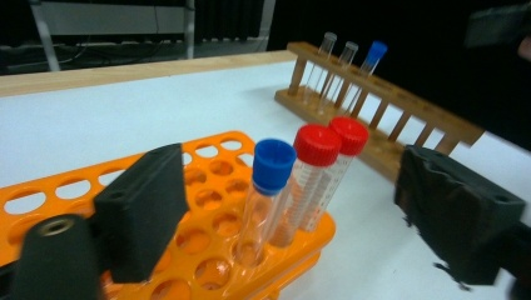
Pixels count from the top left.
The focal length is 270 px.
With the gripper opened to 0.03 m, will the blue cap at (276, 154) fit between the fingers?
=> yes
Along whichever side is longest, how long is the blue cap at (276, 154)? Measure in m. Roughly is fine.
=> Probably 0.02 m.
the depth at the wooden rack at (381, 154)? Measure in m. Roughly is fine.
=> I'd estimate 0.32 m.
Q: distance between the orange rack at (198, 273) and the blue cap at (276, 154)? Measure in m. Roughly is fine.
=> The distance is about 0.08 m.
